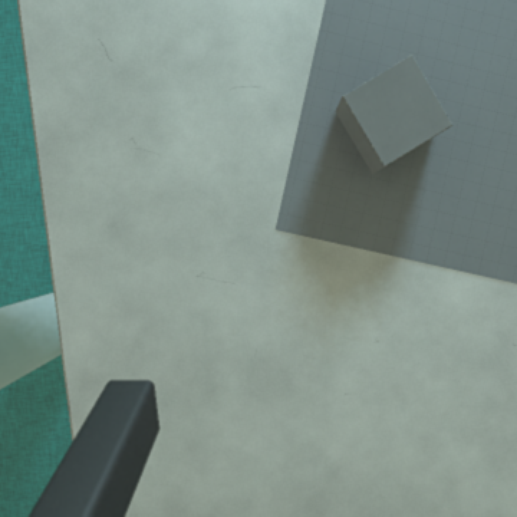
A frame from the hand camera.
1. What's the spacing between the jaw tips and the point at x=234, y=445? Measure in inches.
The straight-line distance between the gripper tips and the point at x=234, y=445 is 11.8 inches.
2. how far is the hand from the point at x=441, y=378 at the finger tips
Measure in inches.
The point at x=441, y=378 lies roughly 11.6 inches from the fingertips.
